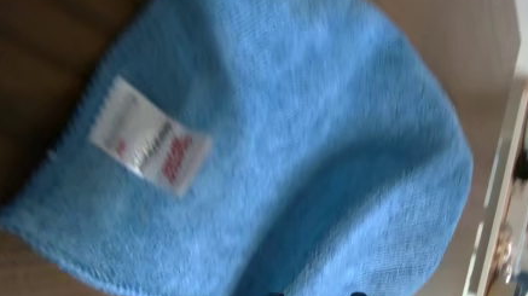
**How far should the cloth at x=314, y=214 move left/right, up/down and forward/back, in the camera's frame, to reach where the white tag at x=161, y=151 is?**
5.2 centimeters to the left / 2.7 centimeters up / 5.5 centimeters back

**Does the white tag have a width larger than 5.1 centimeters? Reply YES or NO.**
NO

